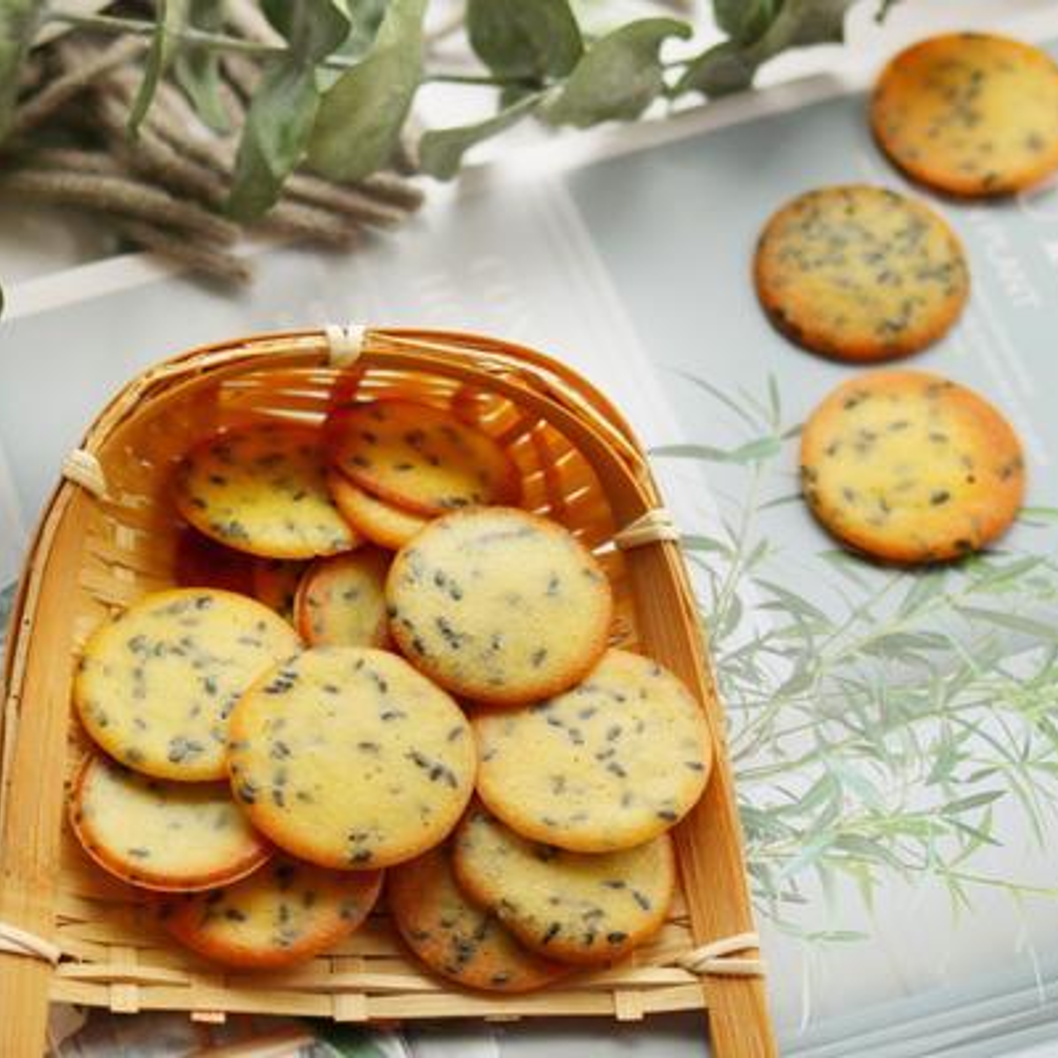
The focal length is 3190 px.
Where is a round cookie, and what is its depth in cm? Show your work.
Location: (350, 757)
Edge pixels: (231, 728), (469, 786)
Span in the image = sqrt((469 - 231)^2 + (786 - 728)^2) = 245 px
Actual span ≈ 4.9 cm
Depth = focal length * actual span / span in the image = 3190 * 4.9 / 245 = 63.8 cm
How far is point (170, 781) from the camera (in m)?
0.646
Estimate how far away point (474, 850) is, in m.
0.646
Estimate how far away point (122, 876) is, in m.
0.632
